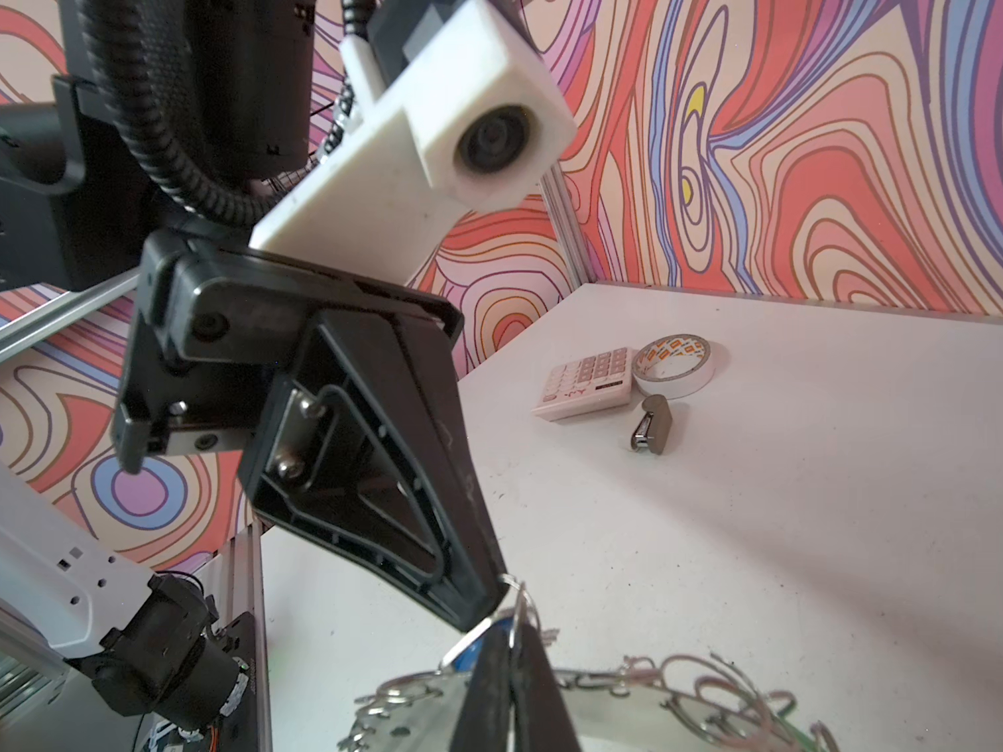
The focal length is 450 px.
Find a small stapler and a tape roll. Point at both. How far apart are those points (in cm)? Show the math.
Small stapler: pixel (651, 430), depth: about 45.0 cm
Tape roll: pixel (675, 365), depth: about 51.8 cm
Gap in the image plane: about 8.3 cm
Depth gap = 51.8 - 45.0 = 6.8 cm
Total distance = sqrt(gap in the image plane^2 + depth gap^2) = sqrt(8.3^2 + 6.8^2) = 10.7 cm
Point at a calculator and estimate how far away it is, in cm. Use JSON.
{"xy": [589, 390], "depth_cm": 54.5}
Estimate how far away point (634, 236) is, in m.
0.760
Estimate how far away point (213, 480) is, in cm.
67.9
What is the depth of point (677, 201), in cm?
65.3
